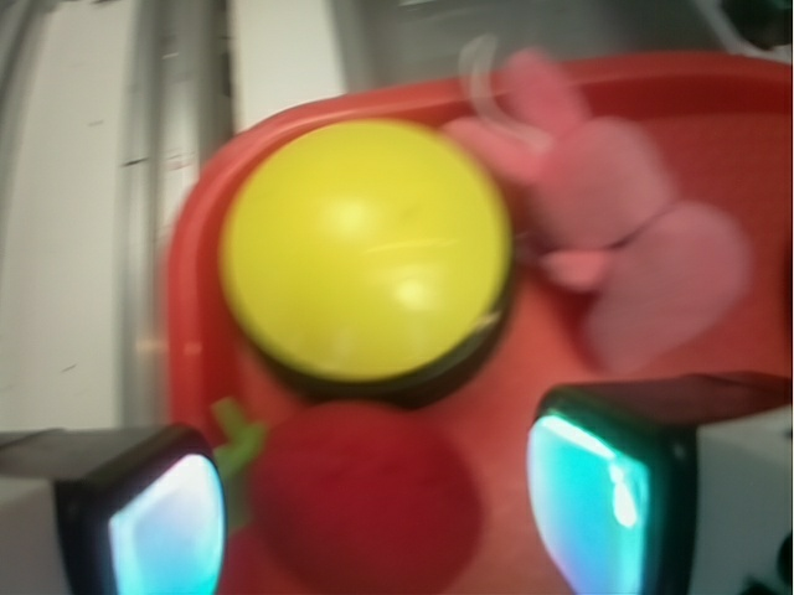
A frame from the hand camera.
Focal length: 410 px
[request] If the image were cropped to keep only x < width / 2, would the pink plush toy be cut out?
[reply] Yes
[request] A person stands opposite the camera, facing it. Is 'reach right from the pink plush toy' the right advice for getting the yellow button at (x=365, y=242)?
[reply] Yes
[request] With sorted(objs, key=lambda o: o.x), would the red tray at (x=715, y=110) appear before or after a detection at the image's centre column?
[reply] After
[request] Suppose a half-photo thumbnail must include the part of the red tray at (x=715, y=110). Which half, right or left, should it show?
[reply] Right
